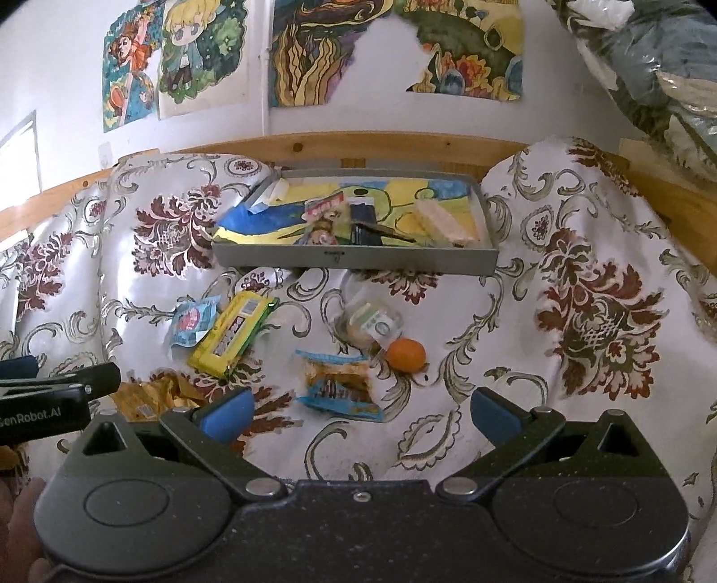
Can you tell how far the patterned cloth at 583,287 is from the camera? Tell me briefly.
Around 26.6 cm.
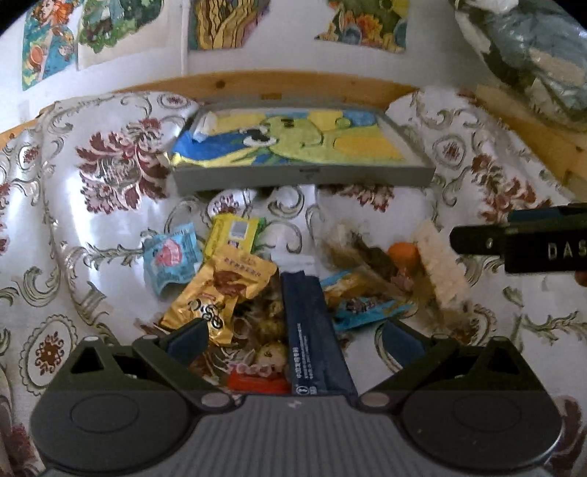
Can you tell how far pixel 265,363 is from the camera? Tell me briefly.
Around 17.7 cm.
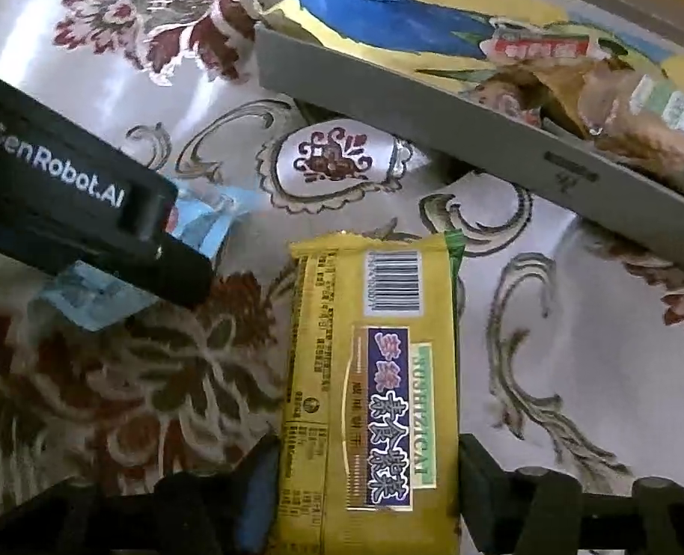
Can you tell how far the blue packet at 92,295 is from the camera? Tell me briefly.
Around 17.7 cm.
